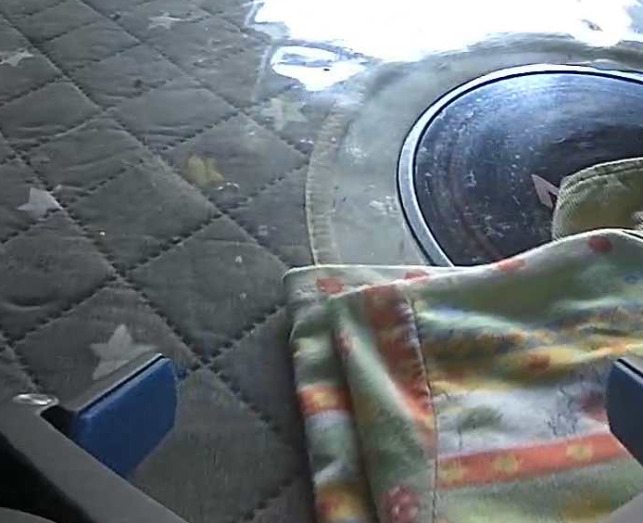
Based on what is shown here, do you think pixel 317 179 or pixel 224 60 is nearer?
pixel 317 179

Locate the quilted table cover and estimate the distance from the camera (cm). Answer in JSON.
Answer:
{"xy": [19, 119], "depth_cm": 35.0}

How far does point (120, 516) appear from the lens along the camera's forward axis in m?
0.07

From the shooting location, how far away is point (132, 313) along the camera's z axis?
0.26 meters

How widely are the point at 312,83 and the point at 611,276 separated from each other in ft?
0.67

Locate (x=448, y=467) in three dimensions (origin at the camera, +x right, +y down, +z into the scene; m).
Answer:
(0.035, 0.060, 0.190)

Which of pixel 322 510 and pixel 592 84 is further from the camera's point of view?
pixel 592 84

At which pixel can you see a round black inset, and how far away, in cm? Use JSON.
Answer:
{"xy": [575, 135], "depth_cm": 34.6}

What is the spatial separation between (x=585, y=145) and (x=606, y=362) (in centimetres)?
16.8

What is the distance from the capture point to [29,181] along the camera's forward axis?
0.31 metres

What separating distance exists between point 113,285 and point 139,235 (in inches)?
1.13

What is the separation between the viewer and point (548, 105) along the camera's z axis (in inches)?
14.40

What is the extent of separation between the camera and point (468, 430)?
0.20m

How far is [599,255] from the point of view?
0.24 meters

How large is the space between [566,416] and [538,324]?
3.9 centimetres

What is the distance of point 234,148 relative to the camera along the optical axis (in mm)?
329

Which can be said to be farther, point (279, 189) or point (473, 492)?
point (279, 189)

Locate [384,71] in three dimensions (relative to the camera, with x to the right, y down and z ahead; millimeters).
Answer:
(35, -108, 384)

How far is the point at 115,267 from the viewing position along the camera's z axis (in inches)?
10.73
